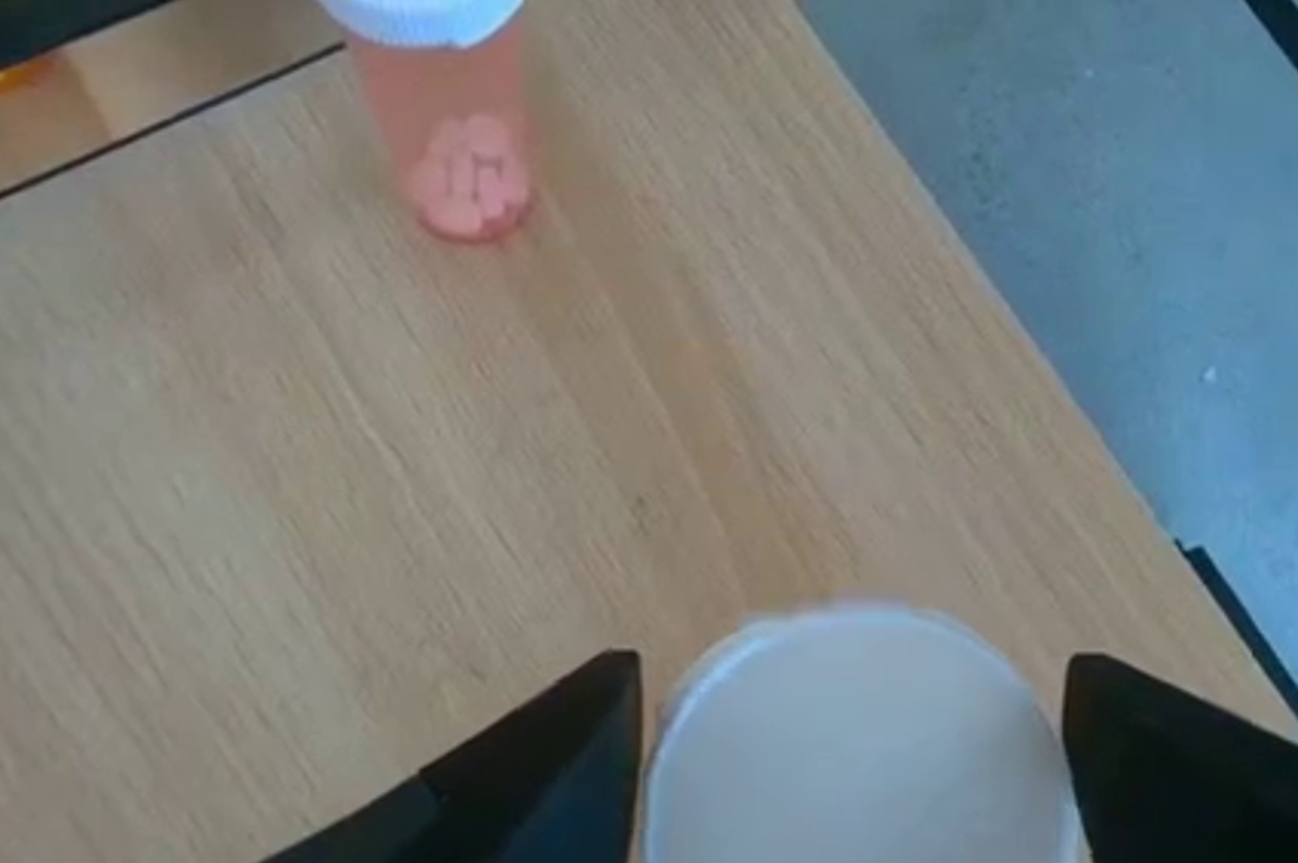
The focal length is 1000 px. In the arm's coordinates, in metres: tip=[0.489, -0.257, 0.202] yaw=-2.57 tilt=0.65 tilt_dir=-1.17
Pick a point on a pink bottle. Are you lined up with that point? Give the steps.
Pink bottle: pixel (433, 44)
Spot straight below the gripper: (849, 713)
Offset right in the image ≈ -0.051 m
Offset up in the image ≈ 0.082 m
Image right, in the arm's axes = (cos(yaw), sin(yaw)) = (cos(-2.57), sin(-2.57)) = (-0.841, -0.541)
Image up, in the arm's axes = (-sin(yaw), cos(yaw)) = (0.541, -0.841)
Move = offset right × image right + offset up × image up = -0.051 × (-0.841, -0.541) + 0.082 × (0.541, -0.841) = (0.087, -0.041) m
New position = tip + move = (0.489, -0.257) + (0.087, -0.041) = (0.576, -0.298) m
Distance to move = √(0.087² + (-0.041)²) = 0.096 m
Lined up (within 0.02 m)? 0.096 ≥ 0.02, so no
